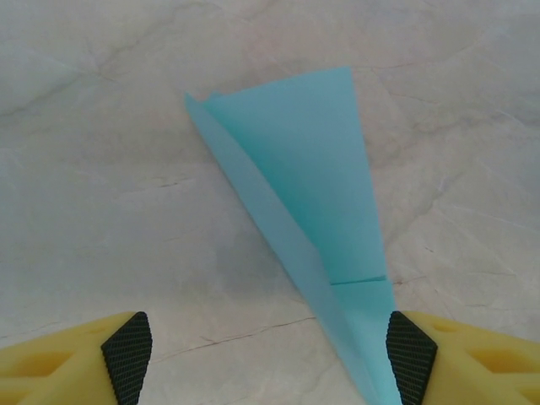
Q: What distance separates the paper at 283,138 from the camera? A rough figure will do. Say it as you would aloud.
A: seventeen centimetres
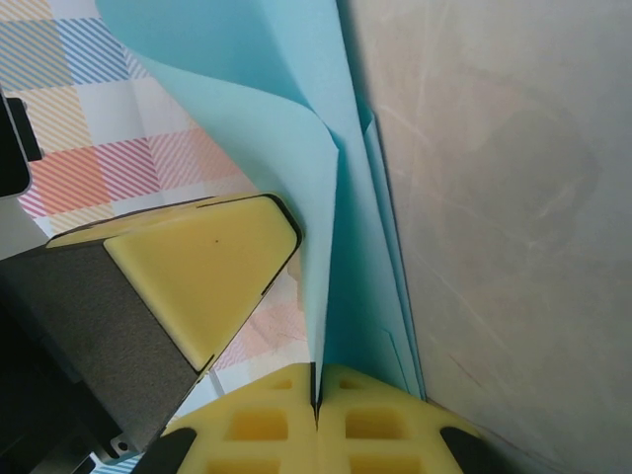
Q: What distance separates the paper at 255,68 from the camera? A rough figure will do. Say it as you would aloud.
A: nine centimetres
